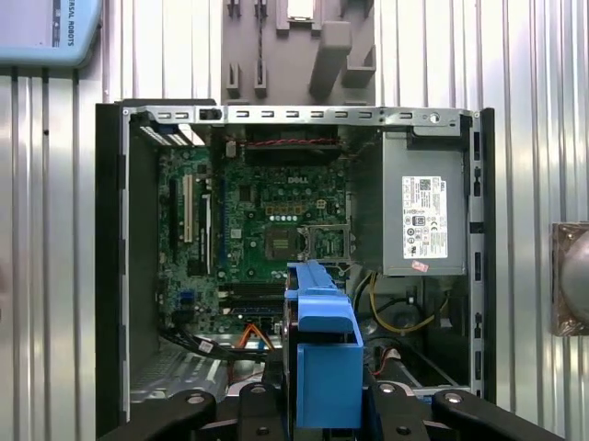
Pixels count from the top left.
Q1. What's the distance from my viewpoint to the blue bracket at (324,353)?
A1. 114 mm

Q2. How far from the camera would you say the spot at pixel (528,80) is?
A2. 517 mm

Q3. Depth to the spot at pixel (216,413), please.
A3. 108 mm

Q4. How far does the camera sit from the spot at pixel (557,86)?
A4. 519 mm

Q5. Which of these is closer to the viewer: the spot at pixel (525,347) or the spot at pixel (126,232)?
A5. The spot at pixel (126,232)

Q6. Depth reading at the spot at pixel (413,142)?
A6. 340 mm

Q7. distance camera the spot at pixel (546,76)
A7. 519 mm

